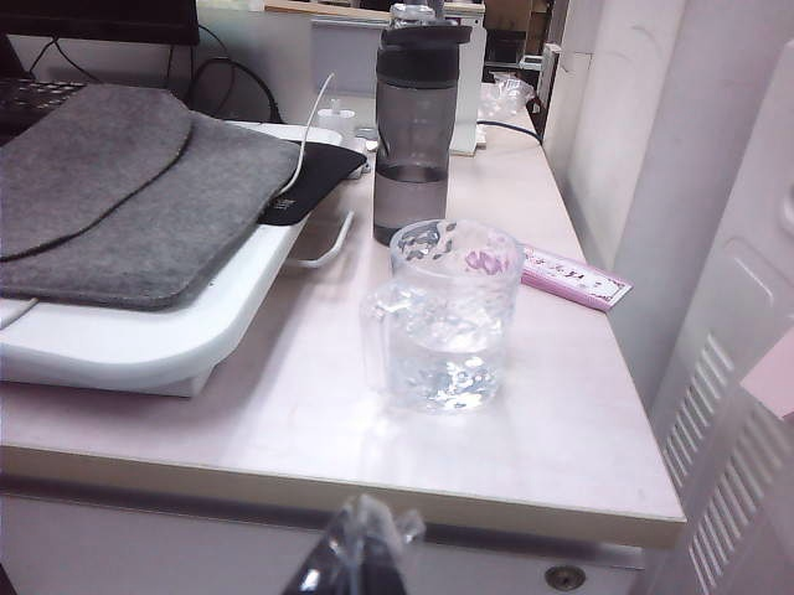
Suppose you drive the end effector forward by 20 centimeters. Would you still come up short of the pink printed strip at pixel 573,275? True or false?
true
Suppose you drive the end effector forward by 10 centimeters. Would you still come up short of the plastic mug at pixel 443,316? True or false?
true
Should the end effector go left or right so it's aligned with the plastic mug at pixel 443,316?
right
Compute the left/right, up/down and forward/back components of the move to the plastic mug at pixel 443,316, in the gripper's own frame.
right by 2.8 centimeters, down by 8.6 centimeters and forward by 21.3 centimeters
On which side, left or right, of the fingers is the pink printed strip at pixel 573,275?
right
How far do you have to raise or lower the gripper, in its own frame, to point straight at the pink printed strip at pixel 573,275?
down by 14.0 centimeters
